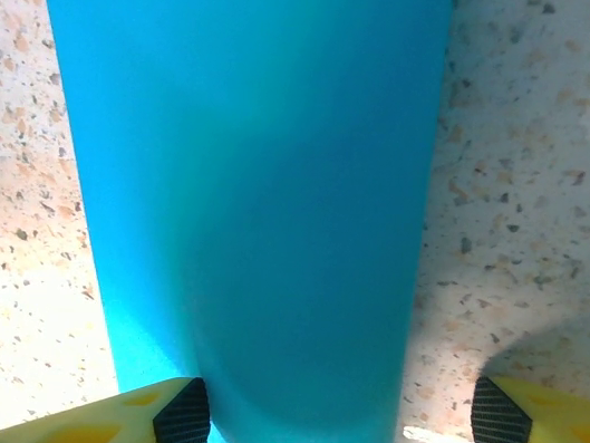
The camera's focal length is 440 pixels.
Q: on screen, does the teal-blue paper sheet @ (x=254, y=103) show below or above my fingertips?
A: above
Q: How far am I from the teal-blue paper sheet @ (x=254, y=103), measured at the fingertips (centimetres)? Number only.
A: 6.2
